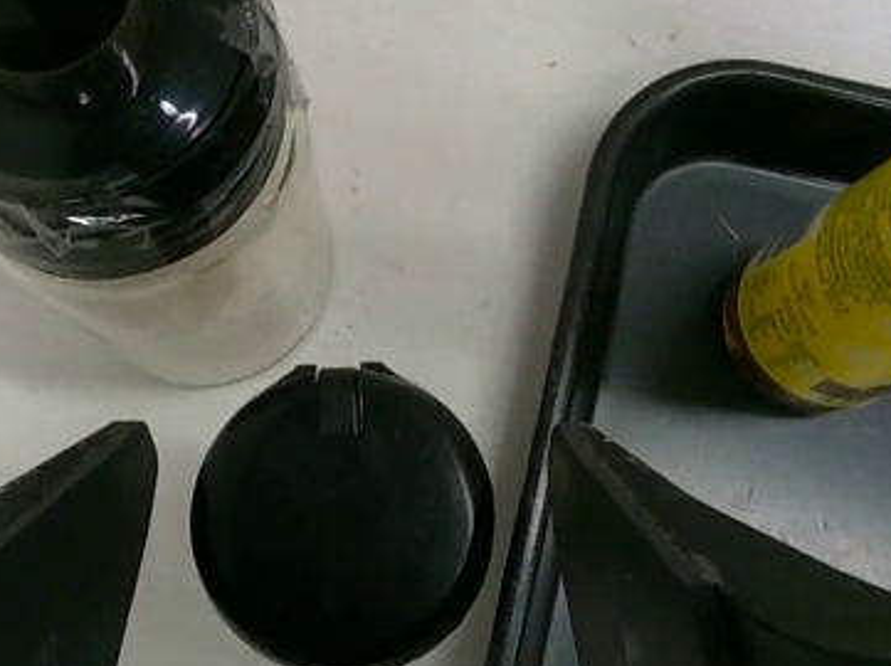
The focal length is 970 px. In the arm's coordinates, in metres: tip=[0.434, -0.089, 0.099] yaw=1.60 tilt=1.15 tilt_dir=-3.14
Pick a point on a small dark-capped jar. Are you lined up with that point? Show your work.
Small dark-capped jar: pixel (341, 521)
Spot straight below the gripper: (346, 446)
Offset right in the image ~ 0.000 m
Offset up in the image ~ -0.013 m
Image right, in the arm's axes = (cos(yaw), sin(yaw)) = (cos(1.60), sin(1.60)) = (-0.029, 1.000)
Image up, in the arm's axes = (-sin(yaw), cos(yaw)) = (-1.000, -0.029)
Move = offset right * image right + offset up * image up = 0.000 * (-0.029, 1.000) + (-0.013) * (-1.000, -0.029) = (0.013, 0.000) m
New position = tip + move = (0.434, -0.089) + (0.013, 0.000) = (0.447, -0.089) m
Distance to move = sqrt(0.013**2 + 0.000**2) = 0.013 m
Lined up (within 0.02 m)? 0.013 < 0.02, so yes
